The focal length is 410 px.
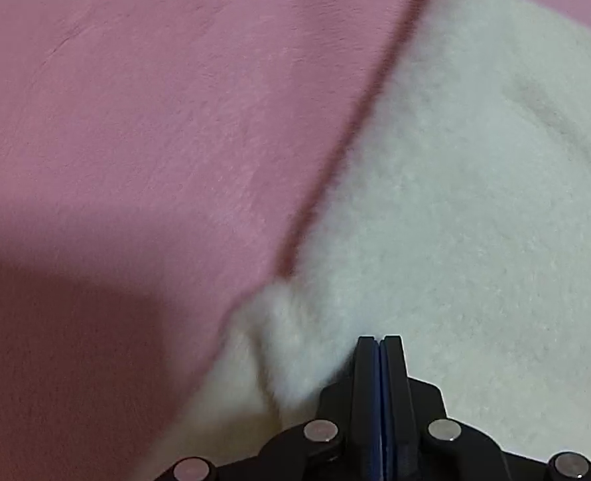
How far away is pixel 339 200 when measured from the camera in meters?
0.135

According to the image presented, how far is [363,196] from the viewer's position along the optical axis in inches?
5.31

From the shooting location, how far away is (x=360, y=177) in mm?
137

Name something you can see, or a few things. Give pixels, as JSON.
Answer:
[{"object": "white fleece garment", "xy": [500, 229]}, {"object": "pink bed cover", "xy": [102, 63]}]

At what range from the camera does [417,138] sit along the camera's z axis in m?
0.138

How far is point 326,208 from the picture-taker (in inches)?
5.33

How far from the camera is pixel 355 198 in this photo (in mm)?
135
